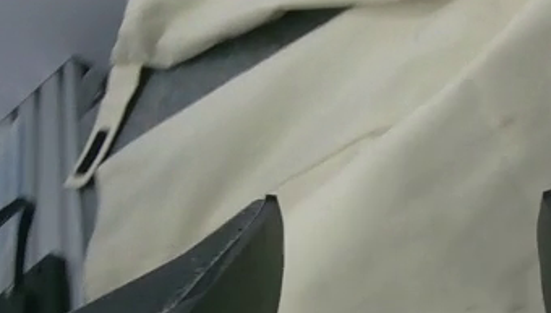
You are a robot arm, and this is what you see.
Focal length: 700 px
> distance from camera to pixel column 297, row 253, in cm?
21.7 cm.
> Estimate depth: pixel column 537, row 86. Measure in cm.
20.0 cm.
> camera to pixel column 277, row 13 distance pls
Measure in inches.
17.4 in.
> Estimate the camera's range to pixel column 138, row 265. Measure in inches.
16.2 in.
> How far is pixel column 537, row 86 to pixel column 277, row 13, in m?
0.263 m.
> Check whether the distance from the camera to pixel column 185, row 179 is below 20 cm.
No.
